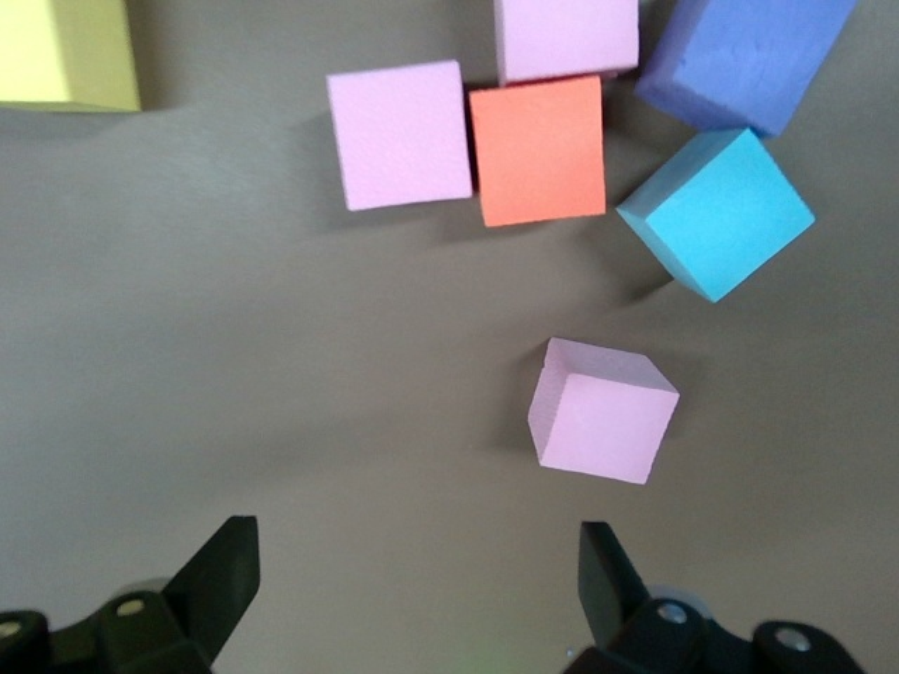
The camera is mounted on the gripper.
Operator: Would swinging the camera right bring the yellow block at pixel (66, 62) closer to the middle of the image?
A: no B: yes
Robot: A: no
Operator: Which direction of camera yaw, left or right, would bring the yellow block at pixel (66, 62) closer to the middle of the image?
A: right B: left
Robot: B: left
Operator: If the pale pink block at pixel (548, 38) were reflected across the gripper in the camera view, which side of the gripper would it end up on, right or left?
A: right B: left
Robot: B: left
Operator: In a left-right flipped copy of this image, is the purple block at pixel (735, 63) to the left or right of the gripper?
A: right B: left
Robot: B: left
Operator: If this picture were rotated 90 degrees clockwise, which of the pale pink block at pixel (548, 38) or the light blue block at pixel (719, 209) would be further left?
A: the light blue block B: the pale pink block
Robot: A: the light blue block
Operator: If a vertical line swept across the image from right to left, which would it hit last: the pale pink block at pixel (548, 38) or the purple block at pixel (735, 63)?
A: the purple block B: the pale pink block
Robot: B: the pale pink block
